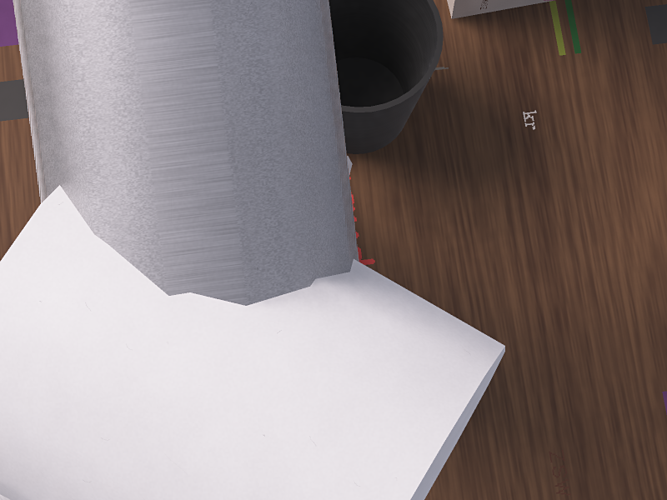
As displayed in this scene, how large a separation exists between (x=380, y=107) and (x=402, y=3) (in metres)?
0.074

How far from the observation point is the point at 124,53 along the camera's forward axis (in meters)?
0.344

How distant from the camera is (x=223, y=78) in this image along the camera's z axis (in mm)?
346

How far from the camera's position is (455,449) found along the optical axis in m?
0.850

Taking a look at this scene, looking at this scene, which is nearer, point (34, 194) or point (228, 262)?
point (228, 262)

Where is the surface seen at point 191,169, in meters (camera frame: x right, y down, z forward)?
(-0.031, -0.017, 0.347)

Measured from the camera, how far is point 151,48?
34.3cm

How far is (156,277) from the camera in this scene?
35.0cm

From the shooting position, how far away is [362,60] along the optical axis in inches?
35.97

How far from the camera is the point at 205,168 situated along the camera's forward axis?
0.347m

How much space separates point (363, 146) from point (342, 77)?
0.168 ft

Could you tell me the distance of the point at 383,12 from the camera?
2.849 ft

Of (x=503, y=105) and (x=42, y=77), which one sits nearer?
(x=42, y=77)

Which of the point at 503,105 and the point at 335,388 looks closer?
the point at 335,388

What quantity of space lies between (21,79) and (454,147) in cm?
25.1

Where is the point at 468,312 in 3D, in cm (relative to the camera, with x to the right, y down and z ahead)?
(7.4, 3.4, 87.3)

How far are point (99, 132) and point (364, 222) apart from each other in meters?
0.543

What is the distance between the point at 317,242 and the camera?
362 mm

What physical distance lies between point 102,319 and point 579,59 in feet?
2.019

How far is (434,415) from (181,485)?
5.7 centimetres

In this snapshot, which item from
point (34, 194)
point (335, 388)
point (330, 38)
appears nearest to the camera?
point (335, 388)

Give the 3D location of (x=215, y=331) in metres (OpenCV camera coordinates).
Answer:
(-0.026, 0.018, 0.347)

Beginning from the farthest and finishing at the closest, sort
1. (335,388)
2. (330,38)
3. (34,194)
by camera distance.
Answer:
(34,194), (330,38), (335,388)
